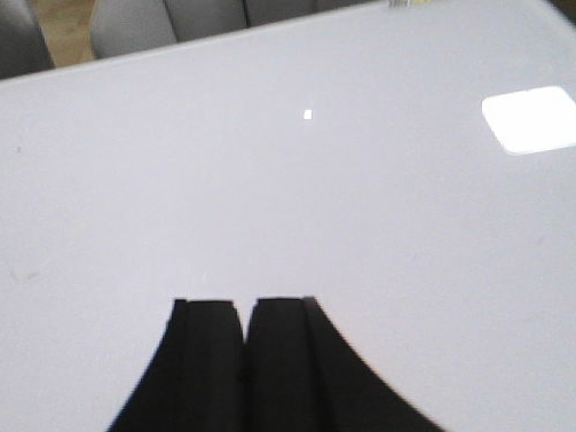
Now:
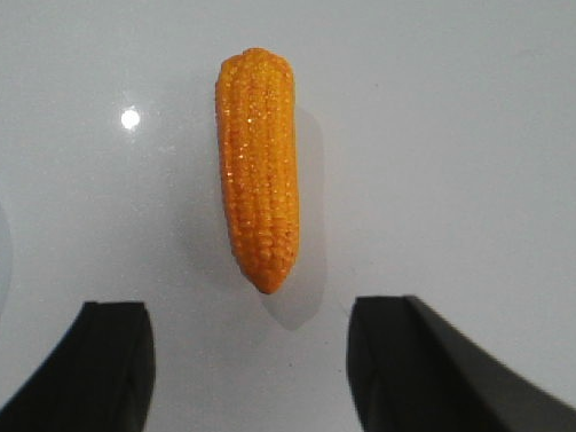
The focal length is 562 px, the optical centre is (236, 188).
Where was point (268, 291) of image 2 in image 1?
out of view
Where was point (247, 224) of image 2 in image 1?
out of view
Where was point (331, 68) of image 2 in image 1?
[368, 333]
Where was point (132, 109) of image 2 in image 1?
hidden
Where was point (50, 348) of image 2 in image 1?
out of view
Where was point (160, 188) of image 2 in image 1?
out of view
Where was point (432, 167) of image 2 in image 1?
[467, 423]
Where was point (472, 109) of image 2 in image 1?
[494, 368]
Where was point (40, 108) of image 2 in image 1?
[127, 372]
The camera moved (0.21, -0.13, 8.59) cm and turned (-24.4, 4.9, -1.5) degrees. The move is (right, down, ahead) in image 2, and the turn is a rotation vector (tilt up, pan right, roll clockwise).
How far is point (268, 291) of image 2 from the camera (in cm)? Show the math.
Match in image 1: out of view, so can't triangulate
Depth by eye ~ 28.8 cm
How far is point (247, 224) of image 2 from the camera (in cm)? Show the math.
Match in image 1: out of view, so can't triangulate
Depth by eye ~ 28.6 cm
